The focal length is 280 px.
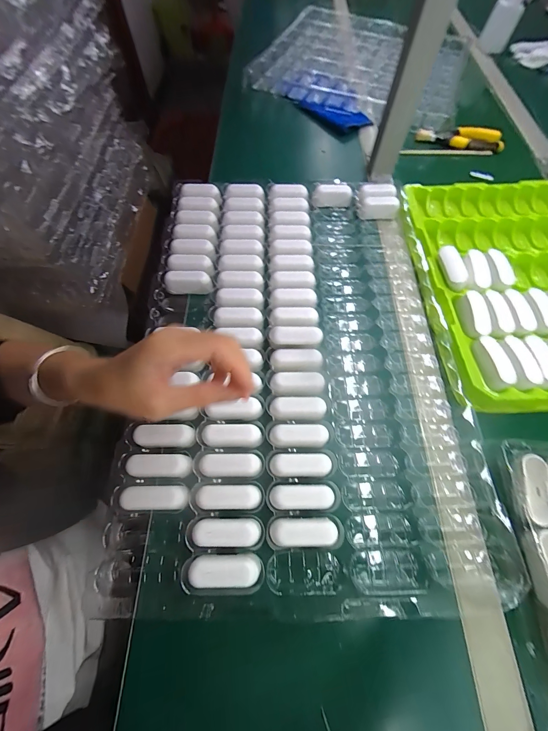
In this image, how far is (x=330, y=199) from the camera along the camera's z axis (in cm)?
47.4

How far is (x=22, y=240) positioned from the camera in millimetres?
570

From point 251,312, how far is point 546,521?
38.0 centimetres

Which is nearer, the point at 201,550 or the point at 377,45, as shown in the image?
the point at 201,550

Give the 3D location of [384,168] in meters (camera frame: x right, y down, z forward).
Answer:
(0.201, -0.358, 0.513)

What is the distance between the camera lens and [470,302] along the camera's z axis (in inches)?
14.48

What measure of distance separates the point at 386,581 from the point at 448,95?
37.73 inches

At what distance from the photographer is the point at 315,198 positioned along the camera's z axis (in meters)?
0.472

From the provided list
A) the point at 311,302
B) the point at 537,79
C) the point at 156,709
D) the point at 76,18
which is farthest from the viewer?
the point at 537,79

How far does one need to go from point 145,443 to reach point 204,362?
0.504 ft

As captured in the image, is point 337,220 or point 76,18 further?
point 76,18

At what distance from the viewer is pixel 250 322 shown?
36.3 cm

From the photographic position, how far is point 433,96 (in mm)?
630

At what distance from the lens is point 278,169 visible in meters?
0.806

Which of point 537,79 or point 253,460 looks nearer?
point 253,460

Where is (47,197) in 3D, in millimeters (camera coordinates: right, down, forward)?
(-452, -335, 561)

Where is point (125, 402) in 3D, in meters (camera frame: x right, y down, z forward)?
(-0.112, 0.028, 0.213)

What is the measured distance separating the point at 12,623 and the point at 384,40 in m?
1.316

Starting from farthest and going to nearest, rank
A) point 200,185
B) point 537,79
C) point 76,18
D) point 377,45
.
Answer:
point 377,45
point 537,79
point 76,18
point 200,185

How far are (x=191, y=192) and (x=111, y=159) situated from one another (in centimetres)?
55.3

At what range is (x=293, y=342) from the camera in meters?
0.339

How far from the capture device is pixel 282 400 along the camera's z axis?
0.320 metres

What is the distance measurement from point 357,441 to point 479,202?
481mm
